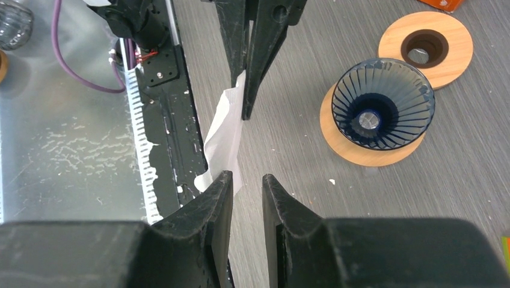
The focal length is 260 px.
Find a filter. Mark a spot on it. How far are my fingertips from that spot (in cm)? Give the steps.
Where the fingertips would meet: at (246, 178), depth ~ 14.9 cm
Filter: at (383, 103), depth ~ 30.9 cm
Ahead = object depth - fingertip depth = 30.9 - 14.9 = 16.0 cm
Right of the fingertips ~ 16.0 cm
Down from the fingertips ~ -7.0 cm
Total distance = sqrt(ahead**2 + right**2 + down**2) = sqrt(16.0**2 + 16.0**2 + (-7.0)**2) = 23.7 cm
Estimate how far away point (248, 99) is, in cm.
18.4
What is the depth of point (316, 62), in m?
0.433
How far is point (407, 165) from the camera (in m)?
0.377
